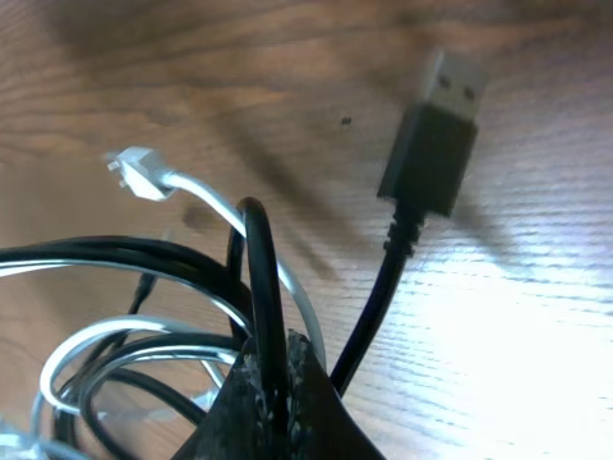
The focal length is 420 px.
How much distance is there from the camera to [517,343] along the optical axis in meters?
0.170

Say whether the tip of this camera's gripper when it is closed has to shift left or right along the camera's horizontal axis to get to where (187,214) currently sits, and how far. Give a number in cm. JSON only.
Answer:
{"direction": "left", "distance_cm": 6.5}

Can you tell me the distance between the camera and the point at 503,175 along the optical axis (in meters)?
0.153

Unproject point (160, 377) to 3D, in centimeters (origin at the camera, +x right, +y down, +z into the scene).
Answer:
(-12.2, 12.3, 33.5)

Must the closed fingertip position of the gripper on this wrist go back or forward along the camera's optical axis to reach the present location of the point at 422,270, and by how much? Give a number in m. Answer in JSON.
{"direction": "forward", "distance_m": 0.087}

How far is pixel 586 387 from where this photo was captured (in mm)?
162

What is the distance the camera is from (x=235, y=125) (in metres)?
0.209

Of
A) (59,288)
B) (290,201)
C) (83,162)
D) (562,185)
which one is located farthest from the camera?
(59,288)

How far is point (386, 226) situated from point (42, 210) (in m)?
0.328

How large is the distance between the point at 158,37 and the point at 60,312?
0.325m

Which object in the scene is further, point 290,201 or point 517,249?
point 290,201

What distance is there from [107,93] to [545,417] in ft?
0.945

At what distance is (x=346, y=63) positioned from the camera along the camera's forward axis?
169mm

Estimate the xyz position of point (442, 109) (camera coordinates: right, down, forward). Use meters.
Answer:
(0.049, -0.044, 0.156)

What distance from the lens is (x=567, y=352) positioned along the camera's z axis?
0.530ft

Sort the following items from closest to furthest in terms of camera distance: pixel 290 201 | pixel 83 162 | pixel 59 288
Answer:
pixel 290 201
pixel 83 162
pixel 59 288

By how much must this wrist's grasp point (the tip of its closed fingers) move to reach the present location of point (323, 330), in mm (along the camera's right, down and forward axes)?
(18, 19, 127)

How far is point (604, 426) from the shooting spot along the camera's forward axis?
0.535 ft

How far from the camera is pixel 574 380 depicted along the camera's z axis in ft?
0.536

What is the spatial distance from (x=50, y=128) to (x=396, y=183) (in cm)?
28.1

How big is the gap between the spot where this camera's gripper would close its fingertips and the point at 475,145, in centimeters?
11.3

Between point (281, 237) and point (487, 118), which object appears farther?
point (281, 237)

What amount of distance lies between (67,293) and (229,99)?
298mm

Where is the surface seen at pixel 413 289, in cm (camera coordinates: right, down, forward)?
(4.6, 2.6, 18.7)

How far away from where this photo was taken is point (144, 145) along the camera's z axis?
252 mm

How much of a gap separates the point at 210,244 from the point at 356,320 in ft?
0.327

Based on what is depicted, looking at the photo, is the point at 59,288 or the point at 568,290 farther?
the point at 59,288
